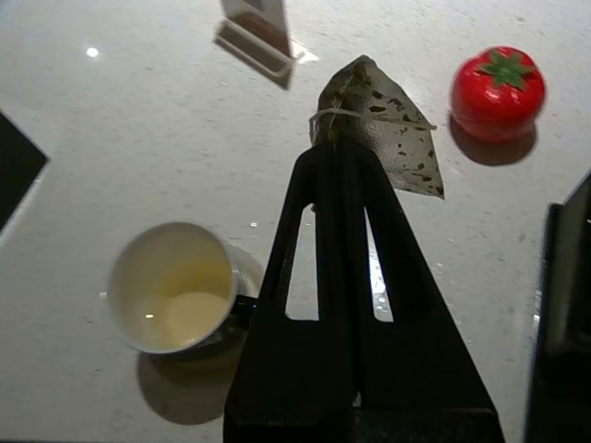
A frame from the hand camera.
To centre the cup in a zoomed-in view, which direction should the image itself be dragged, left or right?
Right.
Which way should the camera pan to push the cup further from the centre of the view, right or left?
Right.
